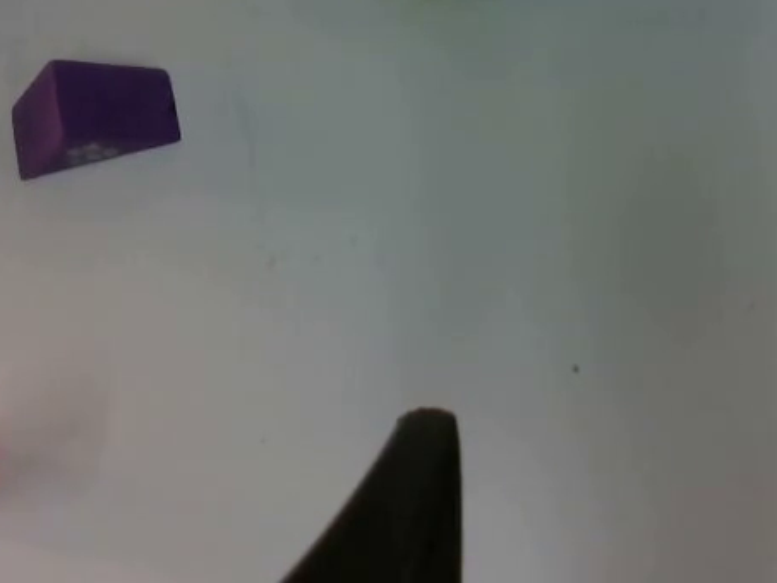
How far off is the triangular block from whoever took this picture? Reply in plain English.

The triangular block is at a depth of 14.2 inches.

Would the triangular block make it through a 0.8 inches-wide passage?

No

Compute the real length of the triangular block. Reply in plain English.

Taking its longest dimension, the triangular block measures about 2.3 inches.

